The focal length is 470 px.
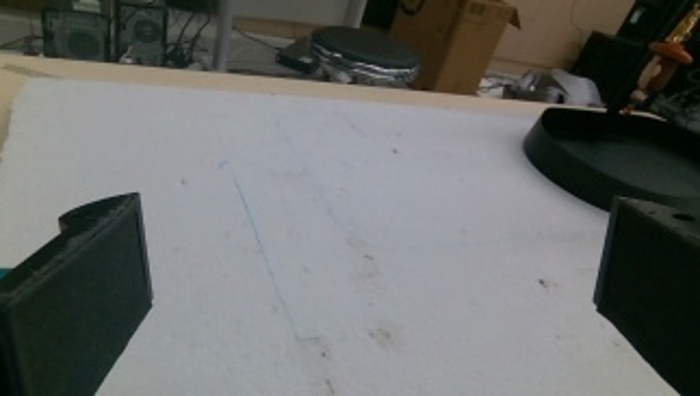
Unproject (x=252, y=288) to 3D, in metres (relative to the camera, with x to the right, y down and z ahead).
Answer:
(-0.049, 0.046, 0.236)

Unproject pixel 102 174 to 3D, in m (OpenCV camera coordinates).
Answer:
(-0.149, -0.014, 0.274)

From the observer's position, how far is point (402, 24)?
2.580 m

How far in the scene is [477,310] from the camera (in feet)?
0.881

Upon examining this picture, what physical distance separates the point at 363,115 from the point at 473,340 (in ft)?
0.833

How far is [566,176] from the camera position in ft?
1.379

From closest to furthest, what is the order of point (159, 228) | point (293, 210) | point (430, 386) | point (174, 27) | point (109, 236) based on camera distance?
point (109, 236) < point (430, 386) < point (159, 228) < point (293, 210) < point (174, 27)

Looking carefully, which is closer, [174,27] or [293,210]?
[293,210]

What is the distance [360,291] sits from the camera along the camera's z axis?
255mm

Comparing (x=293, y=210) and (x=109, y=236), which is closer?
(x=109, y=236)

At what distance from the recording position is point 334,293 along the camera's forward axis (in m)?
0.249

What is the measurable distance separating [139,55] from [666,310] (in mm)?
1744

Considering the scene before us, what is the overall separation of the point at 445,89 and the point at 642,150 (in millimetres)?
1901

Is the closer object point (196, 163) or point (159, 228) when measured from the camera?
point (159, 228)

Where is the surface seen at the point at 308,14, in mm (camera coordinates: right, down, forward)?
(-214, -945, 2381)

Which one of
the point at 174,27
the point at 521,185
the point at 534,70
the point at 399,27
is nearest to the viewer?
the point at 521,185

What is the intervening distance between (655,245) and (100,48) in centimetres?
151.8

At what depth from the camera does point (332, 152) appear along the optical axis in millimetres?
371

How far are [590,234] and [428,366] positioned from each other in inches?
8.54

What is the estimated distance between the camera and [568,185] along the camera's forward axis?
1.376 ft

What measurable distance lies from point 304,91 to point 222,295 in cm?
29.6

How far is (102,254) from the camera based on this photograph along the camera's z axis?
0.072 metres

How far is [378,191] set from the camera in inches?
13.53
